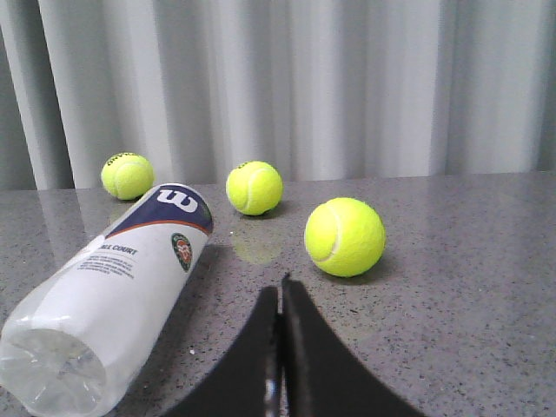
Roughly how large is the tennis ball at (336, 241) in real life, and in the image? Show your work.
Real span ≈ 6.6 cm
Endpoints: (309, 255), (380, 219)
Span in the image = √((380 - 309)² + (255 - 219)²) = 80 px
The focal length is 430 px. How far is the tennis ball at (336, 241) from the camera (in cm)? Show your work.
Depth = focal length × real span / span in the image = 430 × 6.6 / 80 = 35.5 cm
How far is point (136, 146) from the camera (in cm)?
68.5
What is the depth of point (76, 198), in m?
0.622
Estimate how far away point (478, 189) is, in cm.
57.4
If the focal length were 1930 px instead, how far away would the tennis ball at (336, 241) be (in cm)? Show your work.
Depth = focal length × real span / span in the image = 1930 × 6.6 / 80 = 159.2 cm
